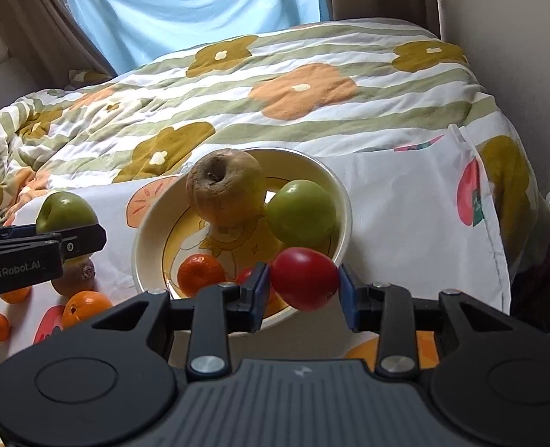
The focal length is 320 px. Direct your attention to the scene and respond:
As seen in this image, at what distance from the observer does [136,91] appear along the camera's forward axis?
1.092 metres

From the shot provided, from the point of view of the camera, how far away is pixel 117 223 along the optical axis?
370mm

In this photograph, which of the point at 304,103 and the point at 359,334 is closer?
the point at 359,334

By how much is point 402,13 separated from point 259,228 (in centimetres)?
134.5

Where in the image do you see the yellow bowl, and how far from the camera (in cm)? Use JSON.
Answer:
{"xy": [148, 231], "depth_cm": 30.4}

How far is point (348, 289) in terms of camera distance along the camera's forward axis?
114 millimetres

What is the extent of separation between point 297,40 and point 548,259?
1.024 metres

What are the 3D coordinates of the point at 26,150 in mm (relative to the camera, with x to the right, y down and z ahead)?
(-983, -251, 961)

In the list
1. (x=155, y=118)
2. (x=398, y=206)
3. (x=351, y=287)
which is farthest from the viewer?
(x=155, y=118)

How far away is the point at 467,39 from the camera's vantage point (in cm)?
88.4

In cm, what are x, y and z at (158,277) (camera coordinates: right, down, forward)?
(-10.8, 5.1, 28.5)

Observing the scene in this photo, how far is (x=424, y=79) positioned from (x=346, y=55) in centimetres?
28.9

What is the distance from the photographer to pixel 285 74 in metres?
0.875

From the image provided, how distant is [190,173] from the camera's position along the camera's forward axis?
0.284 metres

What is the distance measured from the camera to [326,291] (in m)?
0.134

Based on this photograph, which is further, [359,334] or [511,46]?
[511,46]

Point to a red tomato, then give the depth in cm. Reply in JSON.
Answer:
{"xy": [305, 278], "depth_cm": 13.3}

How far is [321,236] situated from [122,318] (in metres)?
0.188

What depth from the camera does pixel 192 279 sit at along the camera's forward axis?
24.9 cm
